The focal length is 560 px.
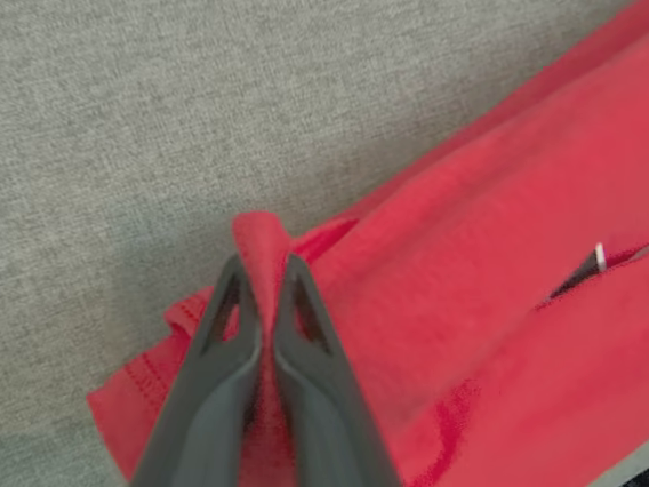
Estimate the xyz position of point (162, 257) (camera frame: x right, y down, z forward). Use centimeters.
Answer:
(-4.5, 0.4, 15.2)

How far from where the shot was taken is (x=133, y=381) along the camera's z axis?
0.469ft

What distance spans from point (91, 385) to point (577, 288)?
163mm

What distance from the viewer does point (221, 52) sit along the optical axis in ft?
0.51

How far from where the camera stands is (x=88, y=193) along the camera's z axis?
0.14 meters

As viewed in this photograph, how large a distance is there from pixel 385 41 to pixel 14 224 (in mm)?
121

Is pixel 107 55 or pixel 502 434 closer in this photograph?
pixel 107 55

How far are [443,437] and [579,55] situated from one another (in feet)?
0.44

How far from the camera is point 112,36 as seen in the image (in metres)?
0.14

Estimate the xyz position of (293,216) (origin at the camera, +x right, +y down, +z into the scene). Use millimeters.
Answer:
(-9, -8, 166)

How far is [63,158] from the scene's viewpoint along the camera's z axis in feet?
0.46

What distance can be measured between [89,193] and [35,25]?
0.151ft

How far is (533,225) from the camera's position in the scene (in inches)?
6.09

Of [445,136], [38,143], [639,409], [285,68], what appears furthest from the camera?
[639,409]

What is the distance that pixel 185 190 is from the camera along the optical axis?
6.03 inches

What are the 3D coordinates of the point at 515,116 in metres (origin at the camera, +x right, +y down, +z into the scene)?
(0.057, -0.038, 0.176)

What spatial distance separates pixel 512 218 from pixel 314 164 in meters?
0.06

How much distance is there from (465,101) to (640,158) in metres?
0.05

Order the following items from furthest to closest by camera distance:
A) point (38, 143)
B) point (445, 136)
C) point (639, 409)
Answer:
point (639, 409), point (445, 136), point (38, 143)

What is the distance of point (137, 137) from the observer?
0.483ft

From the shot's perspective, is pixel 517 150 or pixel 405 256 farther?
pixel 517 150

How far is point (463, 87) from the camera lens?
0.611 feet

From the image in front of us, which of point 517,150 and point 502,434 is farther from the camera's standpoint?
point 502,434
